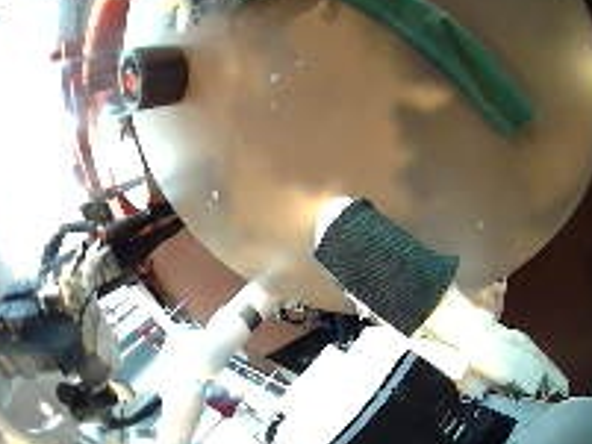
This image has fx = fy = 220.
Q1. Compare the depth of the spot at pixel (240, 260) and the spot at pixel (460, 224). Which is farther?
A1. the spot at pixel (240, 260)

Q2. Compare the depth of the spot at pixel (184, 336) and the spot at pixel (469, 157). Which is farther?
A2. the spot at pixel (184, 336)

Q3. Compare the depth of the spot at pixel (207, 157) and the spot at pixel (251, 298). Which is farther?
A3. the spot at pixel (251, 298)

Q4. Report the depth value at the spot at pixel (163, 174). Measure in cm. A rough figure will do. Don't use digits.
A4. fifty-five centimetres

